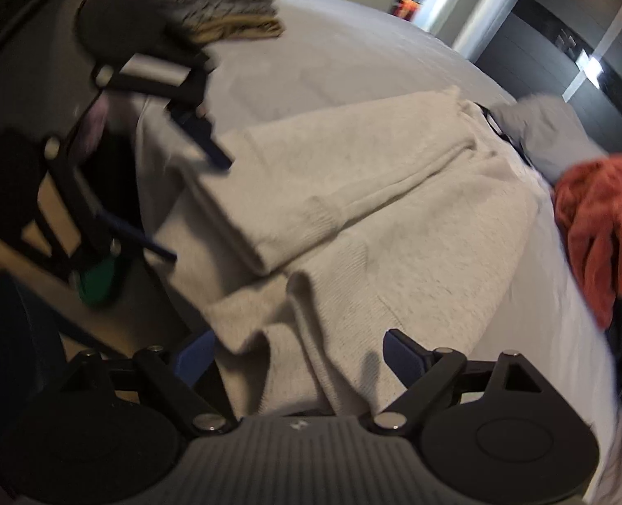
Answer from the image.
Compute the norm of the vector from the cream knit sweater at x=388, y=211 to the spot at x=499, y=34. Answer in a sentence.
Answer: The estimated distance from the spot at x=499, y=34 to the cream knit sweater at x=388, y=211 is 2.729m.
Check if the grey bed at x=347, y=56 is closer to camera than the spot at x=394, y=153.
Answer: nope
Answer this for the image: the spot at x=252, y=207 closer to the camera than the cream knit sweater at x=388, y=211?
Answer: yep
